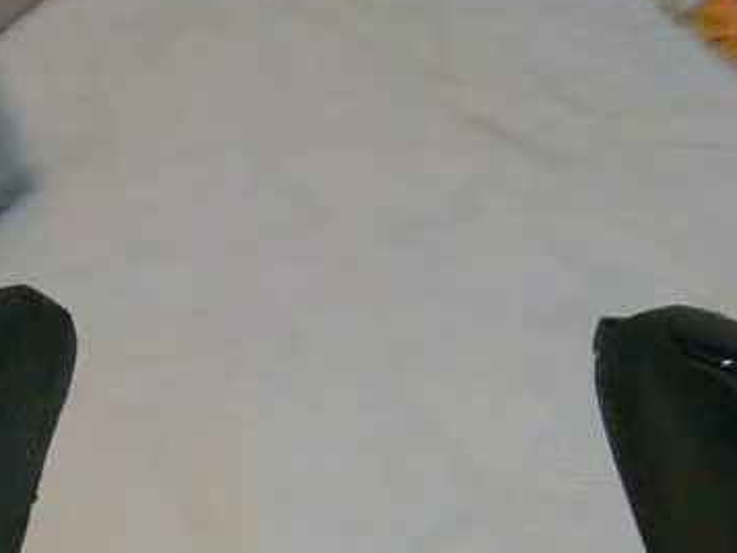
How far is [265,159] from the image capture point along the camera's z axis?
23.19 inches

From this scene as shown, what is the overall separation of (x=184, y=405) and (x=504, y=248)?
0.802 ft

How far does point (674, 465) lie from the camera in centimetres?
8.8

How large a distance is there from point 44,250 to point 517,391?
26.3 cm

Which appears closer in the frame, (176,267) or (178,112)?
(176,267)

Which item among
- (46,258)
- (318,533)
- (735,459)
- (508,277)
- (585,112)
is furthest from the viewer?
(585,112)

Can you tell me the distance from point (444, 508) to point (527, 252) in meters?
0.225

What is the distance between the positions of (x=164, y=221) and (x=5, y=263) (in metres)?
0.099

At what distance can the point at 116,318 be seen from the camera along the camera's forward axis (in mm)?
412

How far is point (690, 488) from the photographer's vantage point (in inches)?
3.34

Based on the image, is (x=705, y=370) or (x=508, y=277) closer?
(x=705, y=370)

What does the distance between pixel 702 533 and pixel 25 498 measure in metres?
0.066

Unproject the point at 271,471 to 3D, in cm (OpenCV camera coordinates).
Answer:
(-4.1, 8.1, 34.9)

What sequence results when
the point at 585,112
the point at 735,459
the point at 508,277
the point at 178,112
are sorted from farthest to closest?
1. the point at 585,112
2. the point at 178,112
3. the point at 508,277
4. the point at 735,459

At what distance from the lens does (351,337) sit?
1.420 ft

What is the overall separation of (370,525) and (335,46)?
57.9 cm

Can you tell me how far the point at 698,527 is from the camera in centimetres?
8.3

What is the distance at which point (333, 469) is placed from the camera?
0.355m

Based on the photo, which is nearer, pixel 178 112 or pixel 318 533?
pixel 318 533

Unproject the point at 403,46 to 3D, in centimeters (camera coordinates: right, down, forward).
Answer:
(3.2, -22.5, 83.8)

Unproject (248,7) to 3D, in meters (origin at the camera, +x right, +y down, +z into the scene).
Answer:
(-0.127, -0.282, 0.874)

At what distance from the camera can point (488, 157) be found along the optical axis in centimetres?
64.3

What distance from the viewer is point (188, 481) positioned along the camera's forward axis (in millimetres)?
335
